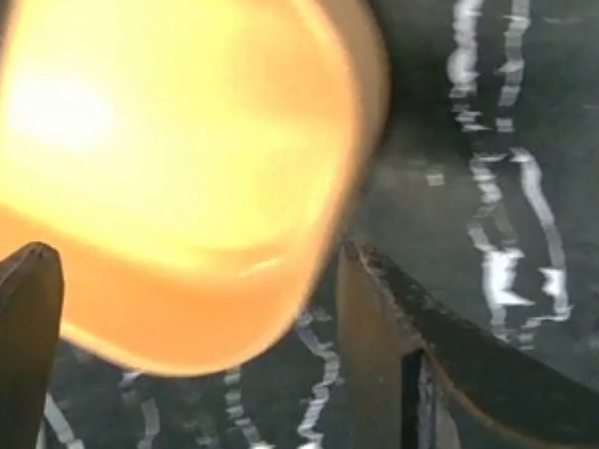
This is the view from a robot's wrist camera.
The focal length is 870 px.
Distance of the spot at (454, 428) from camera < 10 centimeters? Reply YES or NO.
YES

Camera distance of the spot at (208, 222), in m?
Roughly 0.227 meters.

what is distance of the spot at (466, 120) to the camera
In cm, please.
It's about 20.5 centimeters away.

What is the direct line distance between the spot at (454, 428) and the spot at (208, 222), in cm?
I'd say 15.6 centimeters.

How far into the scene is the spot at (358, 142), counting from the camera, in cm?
Approximately 18.5 centimeters.

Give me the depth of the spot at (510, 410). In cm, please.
Its depth is about 7.7 centimeters.

